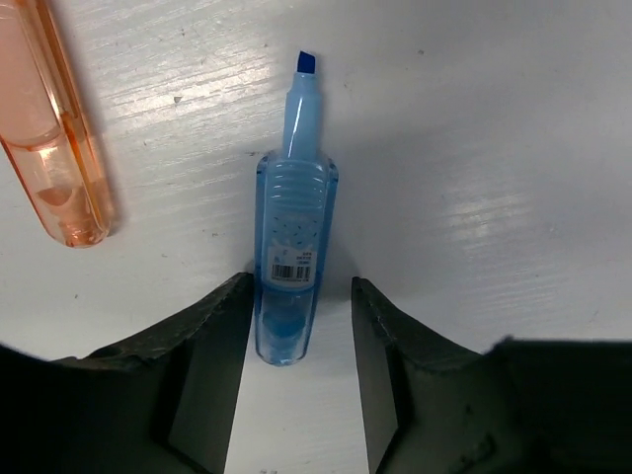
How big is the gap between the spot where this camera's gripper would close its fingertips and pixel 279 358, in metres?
0.031

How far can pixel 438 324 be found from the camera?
0.161 m

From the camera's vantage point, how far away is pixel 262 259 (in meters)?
0.136

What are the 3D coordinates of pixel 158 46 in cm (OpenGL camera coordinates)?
(-4.9, 6.0, -11.9)

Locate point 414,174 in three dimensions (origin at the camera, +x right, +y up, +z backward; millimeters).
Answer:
(34, 23, -136)

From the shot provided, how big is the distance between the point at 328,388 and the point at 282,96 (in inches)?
4.90

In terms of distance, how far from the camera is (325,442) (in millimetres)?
188

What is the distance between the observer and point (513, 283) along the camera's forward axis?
15.3 centimetres

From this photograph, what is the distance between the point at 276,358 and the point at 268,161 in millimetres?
76

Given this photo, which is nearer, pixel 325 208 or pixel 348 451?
pixel 325 208

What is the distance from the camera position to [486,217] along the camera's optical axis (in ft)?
0.466

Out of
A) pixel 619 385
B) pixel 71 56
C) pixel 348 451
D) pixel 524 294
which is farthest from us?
pixel 348 451

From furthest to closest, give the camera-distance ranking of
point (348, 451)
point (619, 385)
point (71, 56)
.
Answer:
point (348, 451)
point (71, 56)
point (619, 385)

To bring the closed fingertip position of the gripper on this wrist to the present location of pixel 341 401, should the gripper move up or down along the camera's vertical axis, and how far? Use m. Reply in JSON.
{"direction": "down", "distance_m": 0.057}

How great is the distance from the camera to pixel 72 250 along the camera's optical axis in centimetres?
14.6

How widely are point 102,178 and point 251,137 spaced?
54 mm

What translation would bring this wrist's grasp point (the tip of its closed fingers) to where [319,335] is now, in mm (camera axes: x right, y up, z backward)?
(7, -23, -13)

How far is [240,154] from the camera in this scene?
133 millimetres

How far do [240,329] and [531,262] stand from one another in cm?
11.3

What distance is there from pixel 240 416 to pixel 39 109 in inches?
5.75

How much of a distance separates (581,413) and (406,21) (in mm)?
118

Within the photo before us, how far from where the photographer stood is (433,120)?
0.128m

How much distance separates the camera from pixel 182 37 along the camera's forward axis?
0.118 m

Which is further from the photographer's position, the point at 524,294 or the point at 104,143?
the point at 524,294

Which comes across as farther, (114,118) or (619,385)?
(114,118)

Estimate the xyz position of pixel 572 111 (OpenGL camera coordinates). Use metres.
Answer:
(0.085, 0.043, -0.127)

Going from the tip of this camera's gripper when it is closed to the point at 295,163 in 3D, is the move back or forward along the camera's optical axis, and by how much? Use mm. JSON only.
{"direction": "back", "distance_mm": 26}
